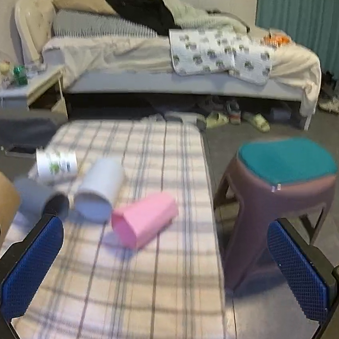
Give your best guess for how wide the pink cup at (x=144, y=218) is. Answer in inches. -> 2.5 in
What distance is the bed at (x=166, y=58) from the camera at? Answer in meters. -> 1.488 m
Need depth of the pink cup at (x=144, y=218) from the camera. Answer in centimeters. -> 34.1 cm
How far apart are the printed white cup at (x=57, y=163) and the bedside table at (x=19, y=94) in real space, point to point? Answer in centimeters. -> 81.6 cm
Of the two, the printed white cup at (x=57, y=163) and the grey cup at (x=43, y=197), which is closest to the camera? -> The grey cup
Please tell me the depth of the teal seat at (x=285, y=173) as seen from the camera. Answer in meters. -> 0.579 m
